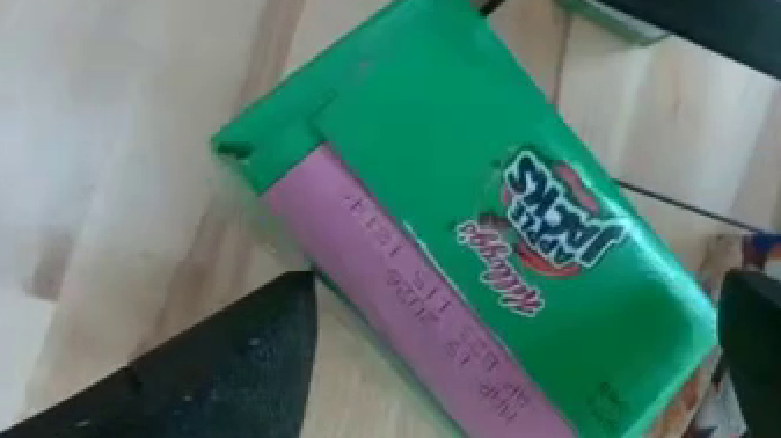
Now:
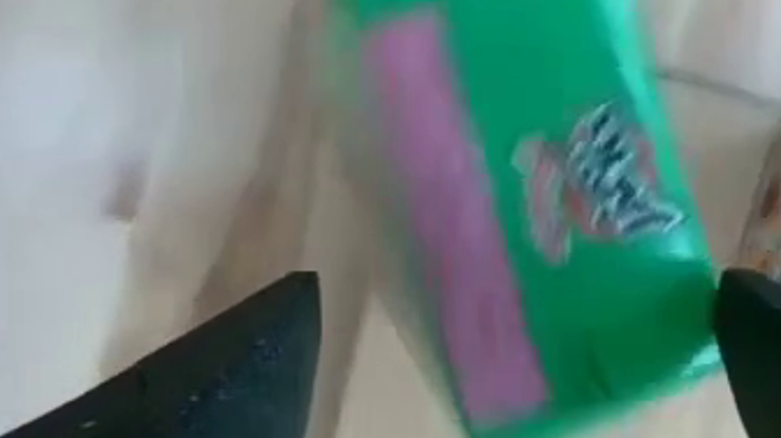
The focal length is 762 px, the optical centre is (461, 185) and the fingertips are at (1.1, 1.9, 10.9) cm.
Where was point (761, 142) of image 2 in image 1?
[698, 248]
